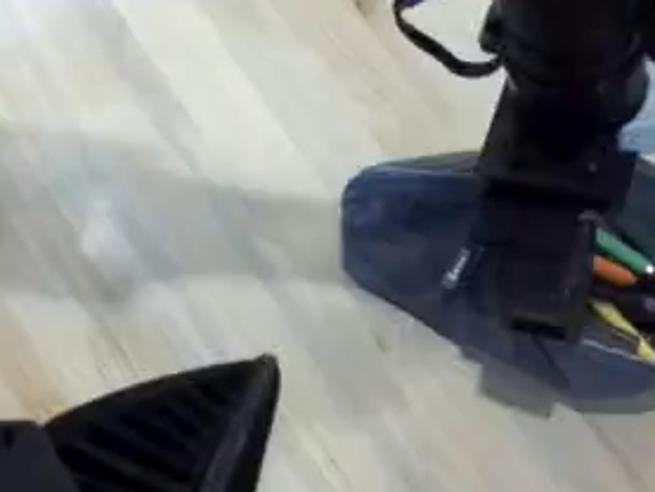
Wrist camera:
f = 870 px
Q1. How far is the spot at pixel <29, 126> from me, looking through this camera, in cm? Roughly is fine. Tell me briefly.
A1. The distance between the lens and the spot at pixel <29, 126> is 58 cm.

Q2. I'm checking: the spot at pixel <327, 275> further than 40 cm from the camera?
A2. yes

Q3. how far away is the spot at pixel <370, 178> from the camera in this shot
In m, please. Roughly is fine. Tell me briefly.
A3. From where the picture was taken, the spot at pixel <370, 178> is about 0.49 m away.

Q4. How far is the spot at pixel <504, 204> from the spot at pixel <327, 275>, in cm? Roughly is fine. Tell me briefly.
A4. Going straight from the spot at pixel <504, 204> to the spot at pixel <327, 275> covers 19 cm.

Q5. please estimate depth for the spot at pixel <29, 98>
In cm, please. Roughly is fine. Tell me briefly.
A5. Measured from the camera, the spot at pixel <29, 98> is 59 cm away.

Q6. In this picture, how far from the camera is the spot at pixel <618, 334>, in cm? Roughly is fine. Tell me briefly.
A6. The distance between the lens and the spot at pixel <618, 334> is 48 cm.

